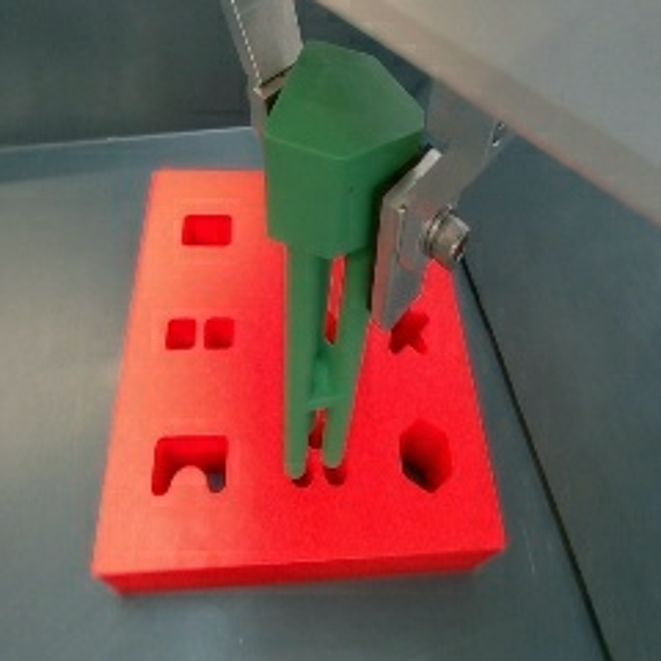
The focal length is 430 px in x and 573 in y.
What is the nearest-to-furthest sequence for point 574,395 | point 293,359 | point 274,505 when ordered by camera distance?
point 293,359 < point 274,505 < point 574,395

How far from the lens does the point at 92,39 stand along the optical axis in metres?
0.372

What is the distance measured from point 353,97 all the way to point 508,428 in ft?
0.898

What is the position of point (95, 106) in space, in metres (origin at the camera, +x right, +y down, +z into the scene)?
(-0.224, -0.161, 0.400)

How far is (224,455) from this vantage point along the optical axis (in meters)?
0.272

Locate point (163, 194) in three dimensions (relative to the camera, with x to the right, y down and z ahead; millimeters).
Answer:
(-130, -80, 331)

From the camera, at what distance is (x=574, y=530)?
299mm

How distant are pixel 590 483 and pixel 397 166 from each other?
0.263 meters

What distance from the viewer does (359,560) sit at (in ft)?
0.789

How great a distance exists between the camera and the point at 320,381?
0.584 feet

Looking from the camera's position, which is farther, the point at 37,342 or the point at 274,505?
the point at 37,342

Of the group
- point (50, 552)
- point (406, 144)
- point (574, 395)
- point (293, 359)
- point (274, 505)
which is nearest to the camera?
point (406, 144)

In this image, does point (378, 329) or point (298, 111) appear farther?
point (378, 329)

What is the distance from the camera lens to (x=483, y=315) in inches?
14.97

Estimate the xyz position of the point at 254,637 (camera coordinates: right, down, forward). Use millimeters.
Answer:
(-46, 140, 259)

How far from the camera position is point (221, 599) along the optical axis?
265 mm

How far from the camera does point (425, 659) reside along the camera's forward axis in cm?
26.5

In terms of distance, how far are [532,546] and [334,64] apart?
282mm

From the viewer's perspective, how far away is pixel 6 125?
39.0 cm

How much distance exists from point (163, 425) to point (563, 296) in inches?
11.70

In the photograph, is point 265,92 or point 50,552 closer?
point 265,92

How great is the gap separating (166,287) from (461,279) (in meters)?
0.254

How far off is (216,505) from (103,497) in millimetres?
63
